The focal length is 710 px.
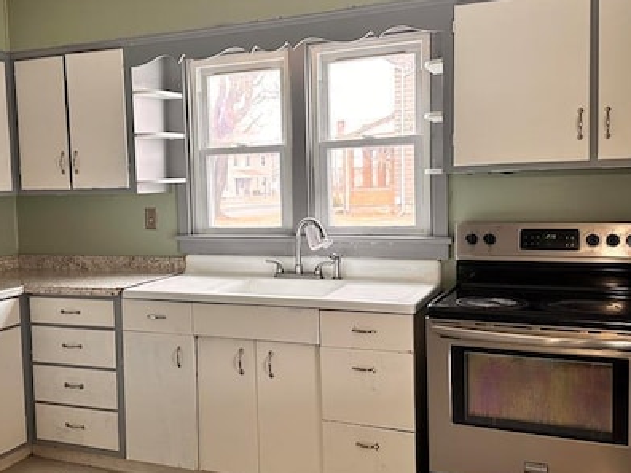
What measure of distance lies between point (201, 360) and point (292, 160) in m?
1.07

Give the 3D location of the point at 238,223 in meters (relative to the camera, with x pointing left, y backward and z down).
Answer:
(0.40, -3.63, -0.07)

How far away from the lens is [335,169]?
3441 millimetres

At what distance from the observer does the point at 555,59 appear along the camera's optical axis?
2748mm

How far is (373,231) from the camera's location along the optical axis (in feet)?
11.0

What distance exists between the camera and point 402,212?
3337mm

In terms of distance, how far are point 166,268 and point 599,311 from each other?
209 cm

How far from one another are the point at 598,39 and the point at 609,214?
0.69 meters

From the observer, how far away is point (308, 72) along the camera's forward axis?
3378 mm

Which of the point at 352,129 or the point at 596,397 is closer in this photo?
the point at 596,397

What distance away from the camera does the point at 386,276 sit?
3.26 m

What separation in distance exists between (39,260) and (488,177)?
8.25 ft

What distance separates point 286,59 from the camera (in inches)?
135

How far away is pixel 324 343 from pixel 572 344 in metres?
0.90

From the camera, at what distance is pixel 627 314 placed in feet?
8.28

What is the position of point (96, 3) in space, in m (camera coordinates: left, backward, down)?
(1.15, -3.62, -1.23)

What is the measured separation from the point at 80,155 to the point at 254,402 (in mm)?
1562

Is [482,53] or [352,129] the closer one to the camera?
[482,53]

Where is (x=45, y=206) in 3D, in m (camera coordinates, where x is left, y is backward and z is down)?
(1.55, -3.93, -0.17)

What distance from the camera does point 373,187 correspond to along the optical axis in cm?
339

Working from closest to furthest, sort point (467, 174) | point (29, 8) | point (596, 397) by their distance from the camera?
1. point (596, 397)
2. point (467, 174)
3. point (29, 8)

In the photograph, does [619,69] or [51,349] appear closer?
[619,69]

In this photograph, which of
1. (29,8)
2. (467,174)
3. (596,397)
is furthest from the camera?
(29,8)
